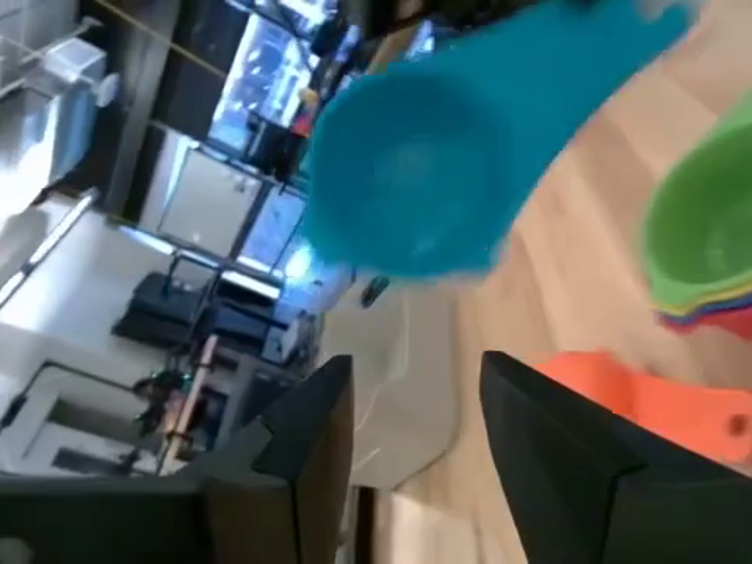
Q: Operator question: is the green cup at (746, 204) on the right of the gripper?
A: yes
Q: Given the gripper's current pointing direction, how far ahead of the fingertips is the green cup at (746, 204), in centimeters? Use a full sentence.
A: Only counting the approach direction, the green cup at (746, 204) is forward of the fingertip plane by 11.3 cm.
